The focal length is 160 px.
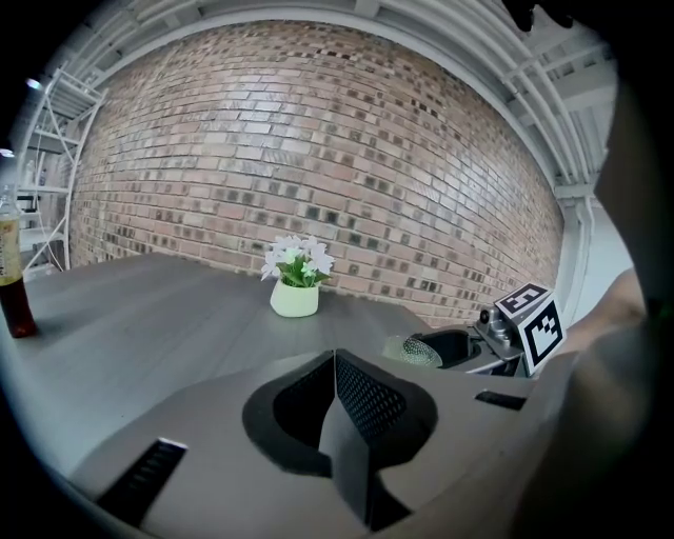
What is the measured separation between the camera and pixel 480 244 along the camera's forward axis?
72.8cm

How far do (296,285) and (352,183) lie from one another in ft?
1.494

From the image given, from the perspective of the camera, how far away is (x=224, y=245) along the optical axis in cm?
55.0

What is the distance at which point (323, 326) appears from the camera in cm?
37.7

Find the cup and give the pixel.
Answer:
[411,352]

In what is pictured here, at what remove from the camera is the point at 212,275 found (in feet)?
1.541

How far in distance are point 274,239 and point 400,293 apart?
592 millimetres

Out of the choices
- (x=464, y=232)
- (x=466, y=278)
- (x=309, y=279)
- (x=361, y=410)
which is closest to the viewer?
(x=361, y=410)

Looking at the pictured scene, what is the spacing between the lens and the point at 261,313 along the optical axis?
0.353m

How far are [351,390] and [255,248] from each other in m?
0.609

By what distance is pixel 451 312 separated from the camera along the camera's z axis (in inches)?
30.62

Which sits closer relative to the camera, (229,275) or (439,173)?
(229,275)

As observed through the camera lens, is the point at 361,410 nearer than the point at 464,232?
Yes

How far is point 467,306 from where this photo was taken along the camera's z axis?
2.609 ft

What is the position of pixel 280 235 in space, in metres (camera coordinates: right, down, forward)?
(-0.211, -0.126, 0.577)

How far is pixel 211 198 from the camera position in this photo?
1.655ft

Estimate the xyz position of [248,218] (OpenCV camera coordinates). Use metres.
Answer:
(-0.337, -0.191, 0.546)

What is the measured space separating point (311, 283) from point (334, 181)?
410mm
